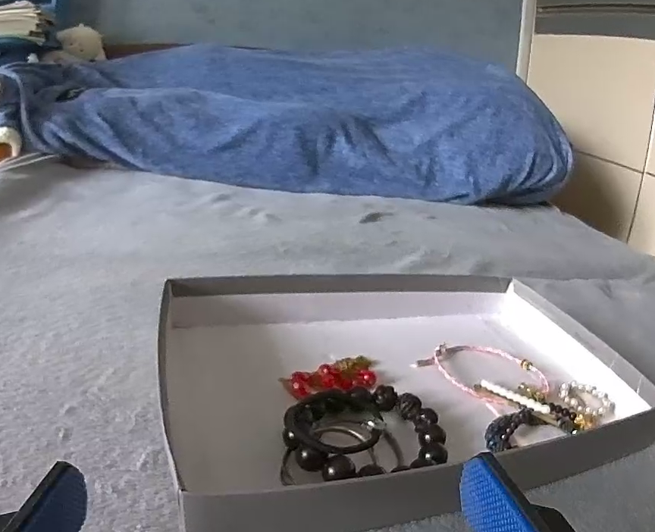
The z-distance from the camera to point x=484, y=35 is 184.0 centimeters.
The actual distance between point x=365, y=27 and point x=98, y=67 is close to 104.9 centimeters.
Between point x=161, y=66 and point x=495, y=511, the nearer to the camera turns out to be point x=495, y=511.
